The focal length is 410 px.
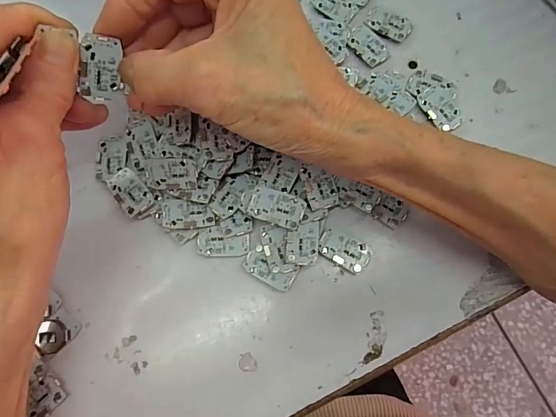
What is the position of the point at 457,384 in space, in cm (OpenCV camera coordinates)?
(42.8, 42.2, 97.3)

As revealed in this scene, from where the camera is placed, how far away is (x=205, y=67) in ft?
0.517

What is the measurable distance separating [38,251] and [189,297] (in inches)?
3.71

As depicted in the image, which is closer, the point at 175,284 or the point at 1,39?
the point at 1,39

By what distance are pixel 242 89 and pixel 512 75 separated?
0.196 m

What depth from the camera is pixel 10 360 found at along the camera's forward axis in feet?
0.537

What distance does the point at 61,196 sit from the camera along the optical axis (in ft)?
0.520

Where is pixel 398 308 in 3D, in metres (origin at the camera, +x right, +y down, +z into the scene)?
(0.068, 0.057, 0.229)

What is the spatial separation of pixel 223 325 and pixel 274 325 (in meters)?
0.029

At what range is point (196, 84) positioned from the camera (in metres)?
0.159

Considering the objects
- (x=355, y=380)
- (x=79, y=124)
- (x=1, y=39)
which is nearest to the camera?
(x=1, y=39)

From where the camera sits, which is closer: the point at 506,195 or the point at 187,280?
the point at 506,195

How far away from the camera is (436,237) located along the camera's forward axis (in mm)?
236

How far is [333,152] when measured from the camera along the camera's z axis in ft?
0.567

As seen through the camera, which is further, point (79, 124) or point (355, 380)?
point (355, 380)

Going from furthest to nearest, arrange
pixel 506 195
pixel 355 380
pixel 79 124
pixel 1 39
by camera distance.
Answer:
pixel 355 380 > pixel 79 124 > pixel 506 195 > pixel 1 39

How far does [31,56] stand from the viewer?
0.540 ft

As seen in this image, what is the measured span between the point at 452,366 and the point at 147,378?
0.943 metres

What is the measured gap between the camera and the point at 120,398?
0.723 feet

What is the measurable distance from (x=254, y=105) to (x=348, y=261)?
11.1 cm

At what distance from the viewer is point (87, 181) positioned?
243 mm

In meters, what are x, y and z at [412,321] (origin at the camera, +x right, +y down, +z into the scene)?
(0.075, 0.063, 0.228)

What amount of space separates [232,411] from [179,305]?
6.4 centimetres
